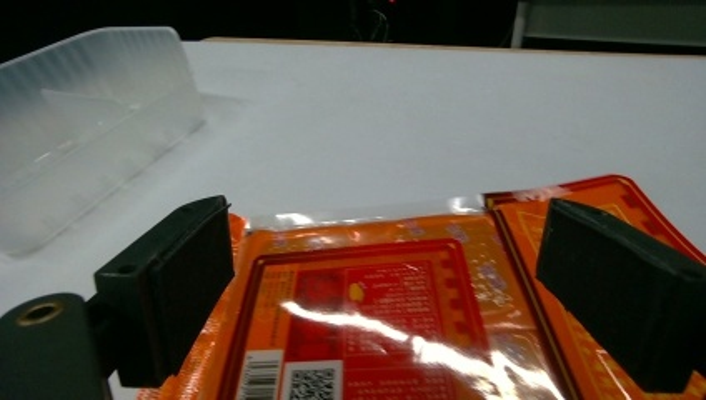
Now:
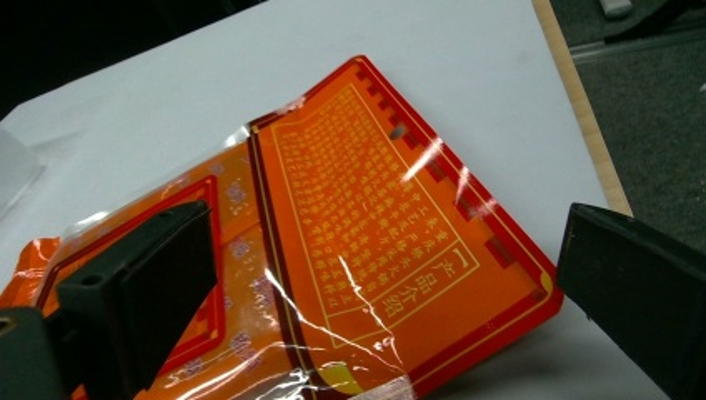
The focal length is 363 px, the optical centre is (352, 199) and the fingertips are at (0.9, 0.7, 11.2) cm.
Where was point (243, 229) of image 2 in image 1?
[511, 327]
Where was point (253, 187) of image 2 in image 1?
[516, 281]
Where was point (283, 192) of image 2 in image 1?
[554, 304]
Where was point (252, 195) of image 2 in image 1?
[517, 291]
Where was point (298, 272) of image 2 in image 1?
out of view
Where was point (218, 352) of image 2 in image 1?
out of view
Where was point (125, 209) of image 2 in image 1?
[337, 228]
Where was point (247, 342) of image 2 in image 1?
out of view
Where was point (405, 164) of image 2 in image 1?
out of view
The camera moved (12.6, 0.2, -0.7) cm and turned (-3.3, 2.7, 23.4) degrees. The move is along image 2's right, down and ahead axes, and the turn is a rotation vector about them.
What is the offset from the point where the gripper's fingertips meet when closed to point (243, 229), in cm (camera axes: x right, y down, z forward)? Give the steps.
In image 1: (511, 327)
Lens distortion: small
With the camera's turn undone = (511, 327) rotated by (3.3, -2.7, -23.4) degrees = (522, 235)
Parallax in x = 522 - 243 = 279 px
Pixels from centre = 522 - 352 = 170 px
Depth = (focal length · move right - pixels from centre · move ahead) / parallax = (363 · 12.6 - 170 · (-0.7)) / 279 = (4573.8 - (-119)) / 279 = 4692.8 / 279 = 16.8 cm
Right of the camera = (x - centre x) · depth / focal length = (243 - 352) · 16.8 / 363 = -5.0 cm
Down from the camera = (y - centre y) · depth / focal length = (229 - 199) · 16.8 / 363 = 1.4 cm
Offset = (right, down, depth) - fingertips = (-5.0, 1.4, 16.8) - (0.9, 0.7, 11.2) = (-5.9, 0.7, 5.6) cm
Between the fingers? no
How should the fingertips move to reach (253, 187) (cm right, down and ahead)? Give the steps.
In image 1: (516, 281)
Lens distortion: small
With the camera's turn undone = (516, 281) rotated by (3.3, -2.7, -23.4) degrees = (510, 192)
Parallax in x = 510 - 253 = 257 px
Pixels from centre = 510 - 352 = 158 px
Depth = (focal length · move right - pixels from centre · move ahead) / parallax = (363 · 12.6 - 158 · (-0.7)) / 257 = (4573.8 - (-110.6)) / 257 = 4684.4 / 257 = 18.2 cm
Right of the camera = (x - centre x) · depth / focal length = (253 - 352) · 18.2 / 363 = -5.0 cm
Down from the camera = (y - centre y) · depth / focal length = (187 - 199) · 18.2 / 363 = -0.6 cm
Offset = (right, down, depth) - fingertips = (-5.0, -0.6, 18.2) - (0.9, 0.7, 11.2) = (-5.9, -1.3, 7.0) cm
Between the fingers? no
